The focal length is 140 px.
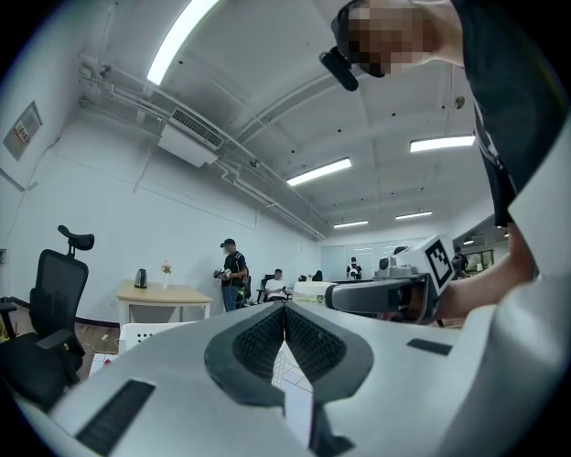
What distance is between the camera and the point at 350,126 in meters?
2.17

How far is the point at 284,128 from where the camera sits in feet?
7.70

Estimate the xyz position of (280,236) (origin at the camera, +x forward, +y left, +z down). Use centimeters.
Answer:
(426.9, 15.7, 25.7)

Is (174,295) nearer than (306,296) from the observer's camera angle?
No

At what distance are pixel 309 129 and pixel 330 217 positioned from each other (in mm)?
4121

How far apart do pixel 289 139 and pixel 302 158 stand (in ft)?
2.03

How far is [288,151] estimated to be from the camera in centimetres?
290.2

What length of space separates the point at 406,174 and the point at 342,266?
396.2 cm

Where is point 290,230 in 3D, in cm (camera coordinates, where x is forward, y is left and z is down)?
(474.8, -17.3, 6.4)

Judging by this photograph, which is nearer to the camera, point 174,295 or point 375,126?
point 174,295

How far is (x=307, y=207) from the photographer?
203.03 inches

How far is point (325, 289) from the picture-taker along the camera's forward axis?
131 millimetres

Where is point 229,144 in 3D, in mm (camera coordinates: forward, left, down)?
(2281, 1056, -1606)

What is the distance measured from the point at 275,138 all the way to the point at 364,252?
16.347 feet

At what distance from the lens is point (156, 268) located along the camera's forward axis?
1.63 m

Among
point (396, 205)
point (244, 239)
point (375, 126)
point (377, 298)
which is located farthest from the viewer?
point (396, 205)

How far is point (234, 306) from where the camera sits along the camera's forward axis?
7.113 feet

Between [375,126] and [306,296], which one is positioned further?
[375,126]

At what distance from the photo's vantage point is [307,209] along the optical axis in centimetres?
526.1

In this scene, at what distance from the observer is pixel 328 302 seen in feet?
0.40

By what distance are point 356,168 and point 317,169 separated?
1.68m

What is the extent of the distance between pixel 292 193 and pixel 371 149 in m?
2.53

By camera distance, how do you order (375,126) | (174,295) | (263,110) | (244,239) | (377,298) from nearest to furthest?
(377,298), (174,295), (263,110), (375,126), (244,239)
